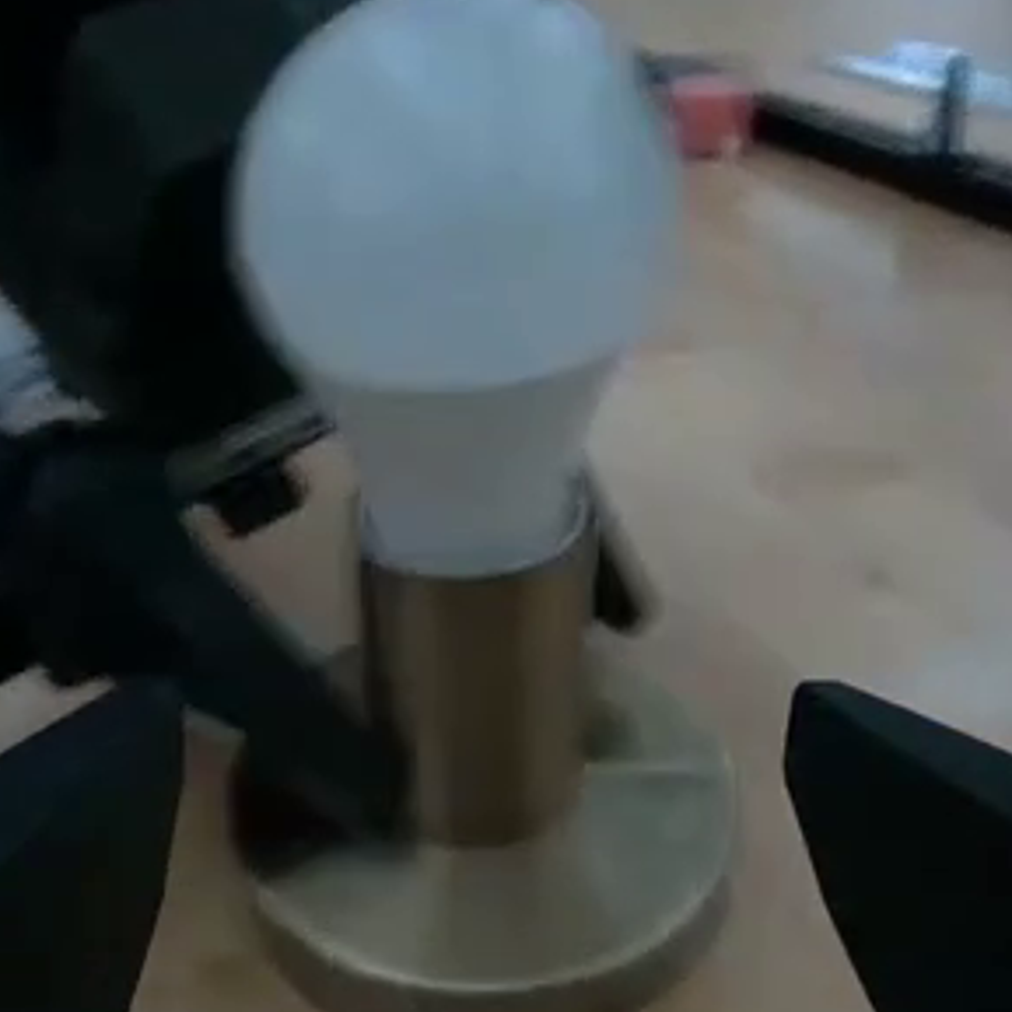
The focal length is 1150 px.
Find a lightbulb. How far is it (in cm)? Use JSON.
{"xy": [456, 173], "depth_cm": 14.1}
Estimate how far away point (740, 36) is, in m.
0.833
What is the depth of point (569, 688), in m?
0.198
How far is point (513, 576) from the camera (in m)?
0.178
